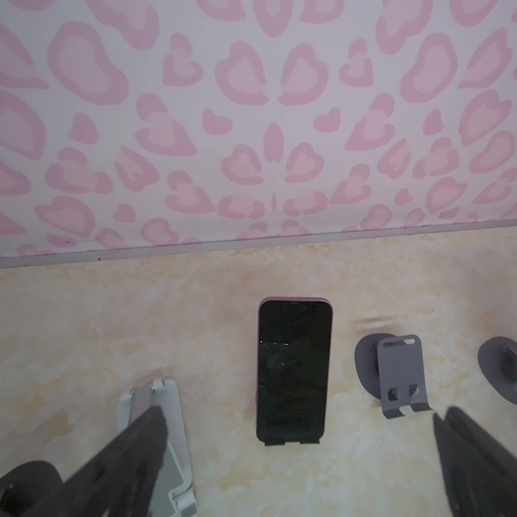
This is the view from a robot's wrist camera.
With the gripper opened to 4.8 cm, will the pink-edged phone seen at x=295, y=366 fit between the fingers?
no
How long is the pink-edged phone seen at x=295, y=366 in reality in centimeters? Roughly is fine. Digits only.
15
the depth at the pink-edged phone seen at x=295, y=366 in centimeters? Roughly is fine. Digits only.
28
